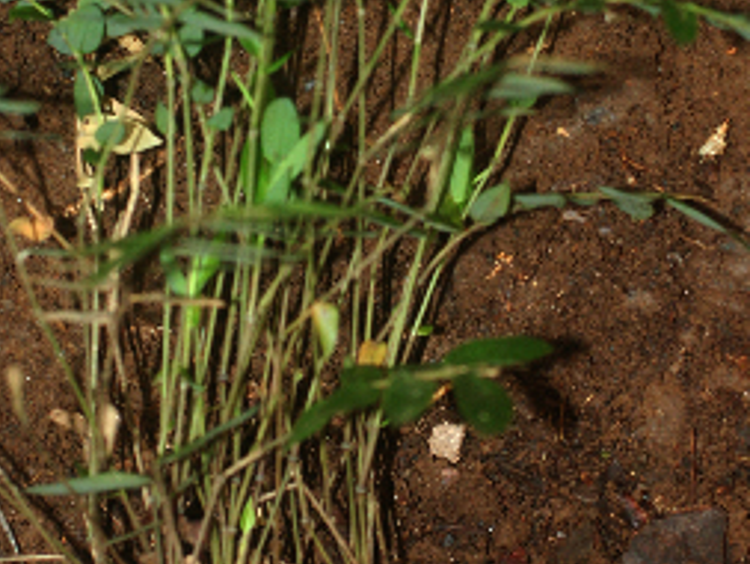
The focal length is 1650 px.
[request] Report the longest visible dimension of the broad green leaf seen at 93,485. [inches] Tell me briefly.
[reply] Approximately 1.3 in.
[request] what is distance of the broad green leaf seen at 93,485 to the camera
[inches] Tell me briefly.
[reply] About 17.8 in.
